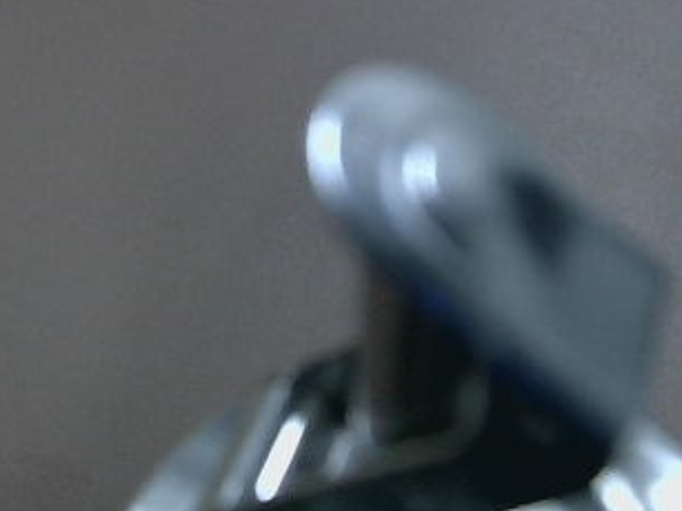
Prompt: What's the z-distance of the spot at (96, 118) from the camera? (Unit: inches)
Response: 12.5 in.

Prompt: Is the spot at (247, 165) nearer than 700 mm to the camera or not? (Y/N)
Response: Y.

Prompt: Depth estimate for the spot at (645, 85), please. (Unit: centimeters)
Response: 33.9 cm.

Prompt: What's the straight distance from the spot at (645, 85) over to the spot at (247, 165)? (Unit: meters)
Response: 0.134 m.

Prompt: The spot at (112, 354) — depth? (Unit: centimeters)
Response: 28.2 cm.

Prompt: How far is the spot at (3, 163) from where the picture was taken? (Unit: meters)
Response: 0.308 m.

